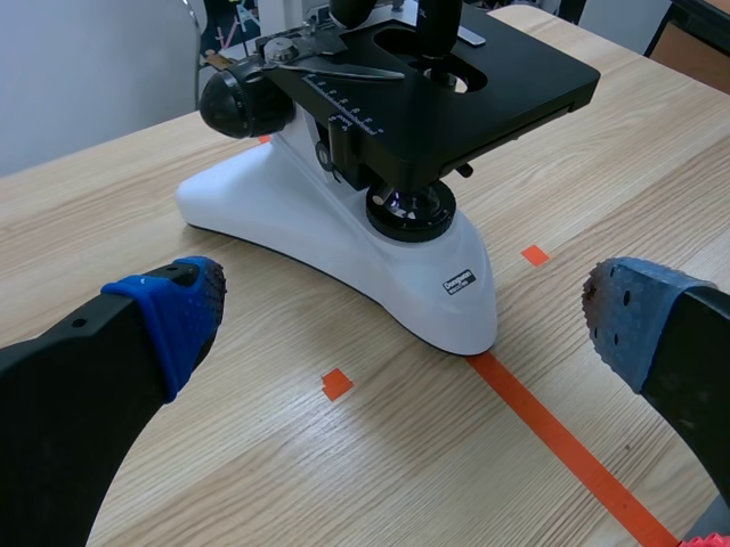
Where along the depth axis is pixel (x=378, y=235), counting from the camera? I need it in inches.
12.5 inches

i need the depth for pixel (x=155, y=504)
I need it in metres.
0.273 metres

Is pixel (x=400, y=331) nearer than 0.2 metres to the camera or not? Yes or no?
no

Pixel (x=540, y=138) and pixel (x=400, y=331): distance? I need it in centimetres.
31.4 centimetres

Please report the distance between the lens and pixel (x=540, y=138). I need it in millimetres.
516 millimetres

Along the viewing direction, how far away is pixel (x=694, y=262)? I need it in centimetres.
40.3 centimetres

